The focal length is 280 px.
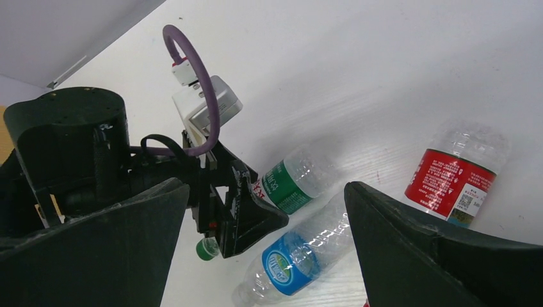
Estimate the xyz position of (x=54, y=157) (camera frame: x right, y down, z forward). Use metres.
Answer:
(-0.142, 0.003, 0.180)

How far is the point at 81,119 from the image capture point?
6.95 inches

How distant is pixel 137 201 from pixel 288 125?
317 mm

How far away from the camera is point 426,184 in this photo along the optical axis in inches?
10.20

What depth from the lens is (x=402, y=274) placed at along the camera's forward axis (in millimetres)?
87

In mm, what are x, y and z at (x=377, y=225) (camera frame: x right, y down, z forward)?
(42, 28, 106)

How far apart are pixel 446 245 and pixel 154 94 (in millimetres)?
589

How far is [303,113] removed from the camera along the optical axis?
396 millimetres

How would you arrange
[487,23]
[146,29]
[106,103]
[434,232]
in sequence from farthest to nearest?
[146,29], [487,23], [106,103], [434,232]

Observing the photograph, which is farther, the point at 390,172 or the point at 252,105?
the point at 252,105

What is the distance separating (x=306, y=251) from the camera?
0.321 meters

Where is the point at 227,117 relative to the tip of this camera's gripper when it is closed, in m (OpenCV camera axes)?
(-0.033, -0.048, 0.084)

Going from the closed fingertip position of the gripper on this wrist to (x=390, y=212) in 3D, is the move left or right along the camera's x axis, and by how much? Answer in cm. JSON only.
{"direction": "right", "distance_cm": 4.6}

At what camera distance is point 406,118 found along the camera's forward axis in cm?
32.9

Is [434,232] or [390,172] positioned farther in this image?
[390,172]

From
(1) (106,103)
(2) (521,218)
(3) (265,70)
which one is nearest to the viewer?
(1) (106,103)

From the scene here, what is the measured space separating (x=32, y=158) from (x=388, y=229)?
0.679 ft

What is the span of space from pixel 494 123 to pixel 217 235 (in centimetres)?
30.9

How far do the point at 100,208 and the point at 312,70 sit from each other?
0.314 meters

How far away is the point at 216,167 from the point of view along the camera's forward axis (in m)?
0.247

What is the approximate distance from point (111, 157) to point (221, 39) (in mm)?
363

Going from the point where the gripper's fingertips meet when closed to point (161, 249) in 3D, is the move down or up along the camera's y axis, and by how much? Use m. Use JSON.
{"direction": "down", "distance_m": 0.023}

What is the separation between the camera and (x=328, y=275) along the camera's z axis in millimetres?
347

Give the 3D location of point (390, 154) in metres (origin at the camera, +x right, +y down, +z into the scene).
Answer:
(0.147, 0.003, 0.332)

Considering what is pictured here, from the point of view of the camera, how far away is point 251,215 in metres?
0.264

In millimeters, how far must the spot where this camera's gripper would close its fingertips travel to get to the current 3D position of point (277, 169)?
189

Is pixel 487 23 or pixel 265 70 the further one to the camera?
pixel 265 70
